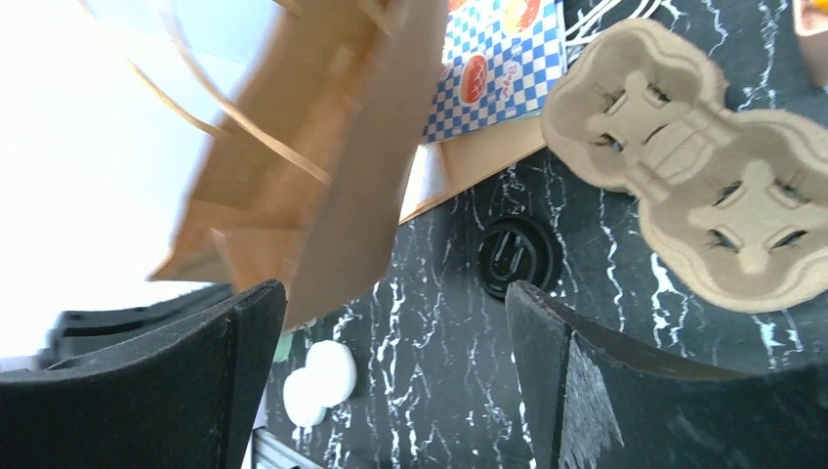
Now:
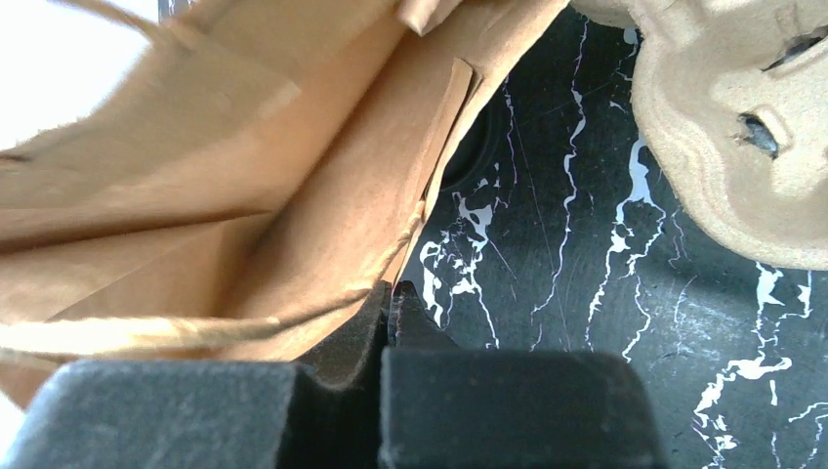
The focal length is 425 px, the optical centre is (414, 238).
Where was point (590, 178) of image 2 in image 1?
[629, 281]
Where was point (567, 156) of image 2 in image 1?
[609, 268]
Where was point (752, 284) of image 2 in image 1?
[756, 333]
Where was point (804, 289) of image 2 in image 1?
[791, 332]
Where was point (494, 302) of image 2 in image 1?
hidden
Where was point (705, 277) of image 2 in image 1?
[726, 334]
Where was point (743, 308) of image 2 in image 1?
[759, 352]
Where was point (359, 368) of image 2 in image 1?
on the gripper
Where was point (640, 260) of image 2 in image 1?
[679, 331]
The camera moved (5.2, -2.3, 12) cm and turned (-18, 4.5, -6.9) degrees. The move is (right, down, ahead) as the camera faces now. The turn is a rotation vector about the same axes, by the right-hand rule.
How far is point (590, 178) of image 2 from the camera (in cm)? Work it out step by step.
Match in image 1: (629, 281)
Lens distortion: small
Corrected for the turn = (629, 281) rotated by (18, -4.5, 6.9) degrees = (592, 170)
Parallax in y = 170 - 178 = -8 px, too small to triangulate
Depth ~ 23.6 cm
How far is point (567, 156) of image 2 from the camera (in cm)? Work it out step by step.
Match in image 1: (609, 268)
Lens distortion: small
Corrected for the turn = (609, 268) rotated by (18, -4.5, 6.9) degrees = (576, 155)
Parallax in x = 576 - 567 = 9 px, too small to triangulate
Depth ~ 24.3 cm
